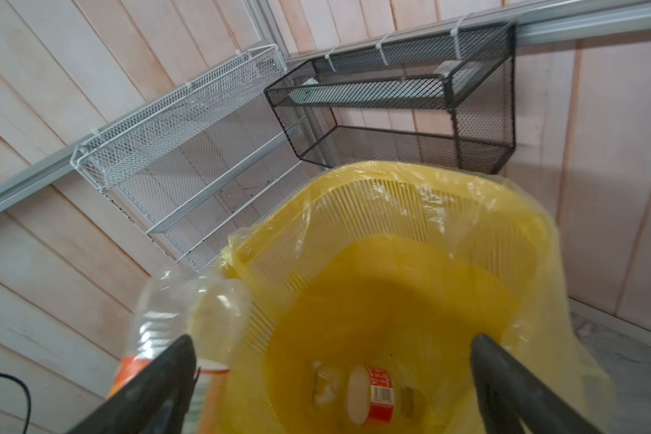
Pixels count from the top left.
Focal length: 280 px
- Report the horizontal and vertical correction that brings the gripper in line with the red label at (382, 392). (Unit: metres) Use a full sentence.
- To face the red label at (382, 392) head-on, the hand should translate 0.065 m to the right and 0.268 m down.
- Please estimate how far the red label at (382, 392) lies ahead of the gripper tips along its pointing axis. (Unit: metres) Use a full sentence.
- To be level with the red label at (382, 392), the gripper must still advance 0.136 m.
